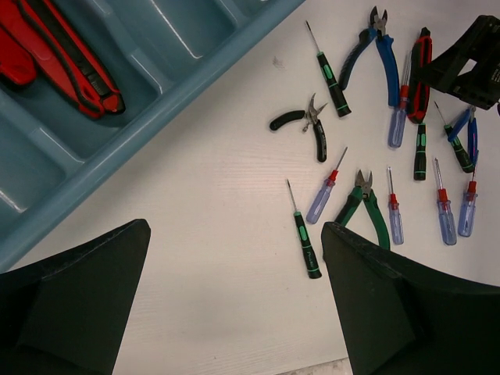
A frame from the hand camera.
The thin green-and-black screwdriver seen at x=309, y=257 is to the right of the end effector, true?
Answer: yes
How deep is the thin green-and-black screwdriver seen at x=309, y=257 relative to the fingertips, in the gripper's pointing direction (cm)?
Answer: 12.0cm
